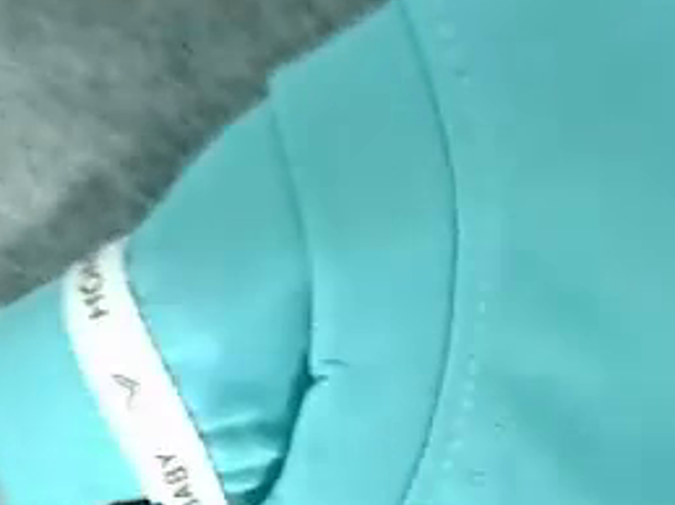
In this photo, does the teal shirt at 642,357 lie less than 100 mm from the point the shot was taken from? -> Nope.
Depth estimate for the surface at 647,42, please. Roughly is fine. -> 169 mm from the camera.
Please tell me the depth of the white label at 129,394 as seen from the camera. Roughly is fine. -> About 170 mm.
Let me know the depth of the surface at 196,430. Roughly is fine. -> The camera is 170 mm from the surface at 196,430.
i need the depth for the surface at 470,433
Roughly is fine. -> I'd estimate 172 mm.
